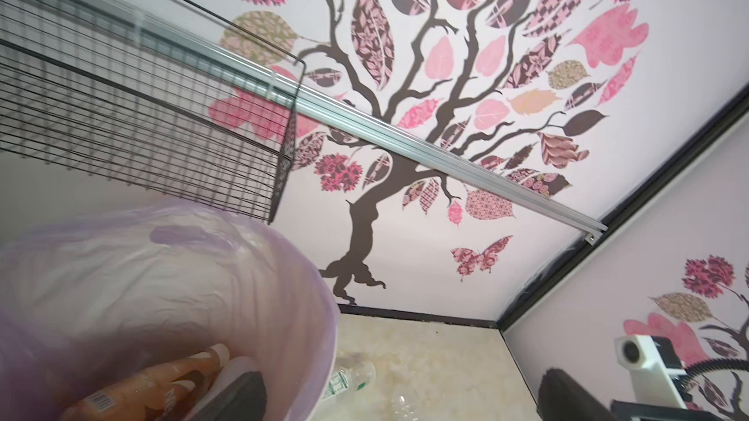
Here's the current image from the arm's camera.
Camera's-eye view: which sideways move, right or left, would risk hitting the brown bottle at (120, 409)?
left
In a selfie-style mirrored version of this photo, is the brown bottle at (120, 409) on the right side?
yes
